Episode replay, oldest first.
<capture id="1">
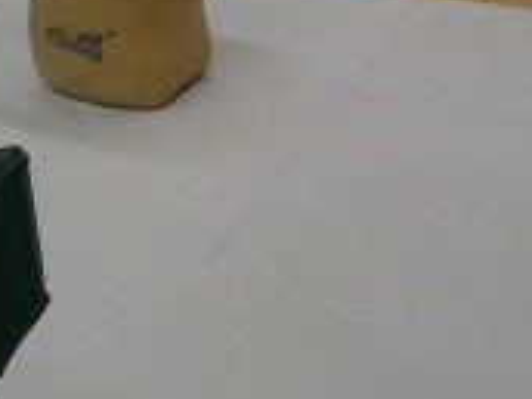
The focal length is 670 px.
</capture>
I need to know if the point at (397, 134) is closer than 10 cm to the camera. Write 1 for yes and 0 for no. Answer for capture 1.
0

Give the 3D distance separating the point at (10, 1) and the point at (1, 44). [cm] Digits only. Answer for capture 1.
7.0

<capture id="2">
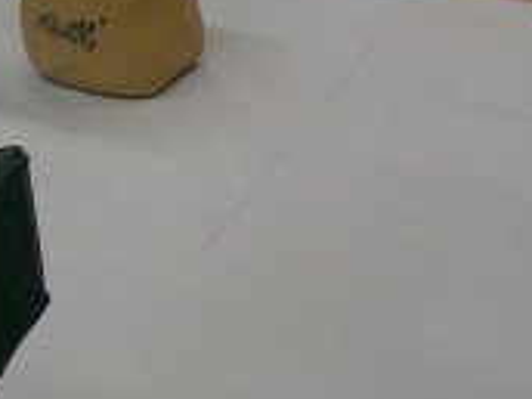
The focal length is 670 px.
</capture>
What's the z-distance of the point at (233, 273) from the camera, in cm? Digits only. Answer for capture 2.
21.7

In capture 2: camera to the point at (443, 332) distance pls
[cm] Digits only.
19.5

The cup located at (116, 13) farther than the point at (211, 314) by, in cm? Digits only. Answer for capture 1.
7.8

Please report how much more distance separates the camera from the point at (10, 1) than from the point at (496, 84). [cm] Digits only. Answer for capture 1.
10.9

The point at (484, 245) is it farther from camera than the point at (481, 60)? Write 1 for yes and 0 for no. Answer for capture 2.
0

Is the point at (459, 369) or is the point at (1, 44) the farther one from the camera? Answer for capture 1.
point at (1, 44)

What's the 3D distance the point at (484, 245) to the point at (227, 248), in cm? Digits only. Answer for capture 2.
8.7

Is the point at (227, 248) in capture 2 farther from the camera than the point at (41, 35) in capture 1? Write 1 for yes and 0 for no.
0

